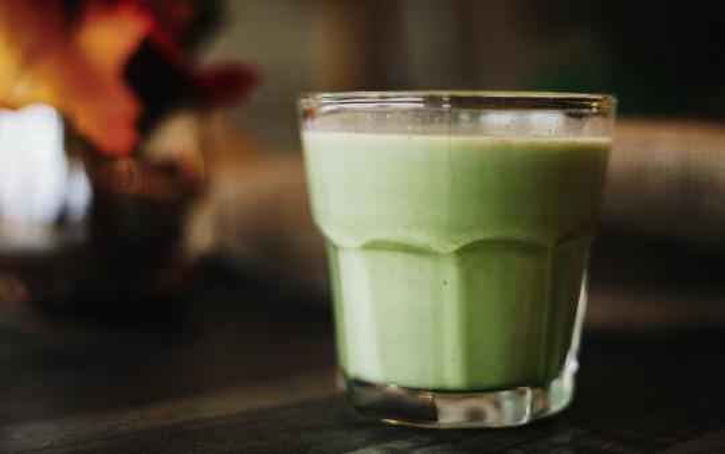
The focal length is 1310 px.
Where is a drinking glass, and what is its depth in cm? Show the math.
Position in the image: (457, 245)
Endpoints: (451, 92), (465, 425)
Apparent size = √((465 − 451)² + (425 − 92)²) = 333 px
True size ≈ 9.2 cm
Depth = focal length × true size ÷ apparent size = 1310 × 9.2 ÷ 333 = 36.2 cm
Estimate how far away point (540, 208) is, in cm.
35.5
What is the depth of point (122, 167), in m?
0.457
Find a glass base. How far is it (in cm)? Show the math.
Position in the image: (461, 404)
Endpoints: (353, 404), (571, 399)
Apparent size = √((571 − 353)² + (404 − 399)²) = 218 px
True size ≈ 6.0 cm
Depth = focal length × true size ÷ apparent size = 1310 × 6.0 ÷ 218 = 36.1 cm
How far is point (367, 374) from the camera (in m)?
0.373
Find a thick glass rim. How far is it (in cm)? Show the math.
Position in the image: (462, 101)
Endpoints: (298, 98), (615, 101)
Apparent size = √((615 − 298)² + (101 − 98)²) = 317 px
True size ≈ 8.4 cm
Depth = focal length × true size ÷ apparent size = 1310 × 8.4 ÷ 317 = 34.7 cm
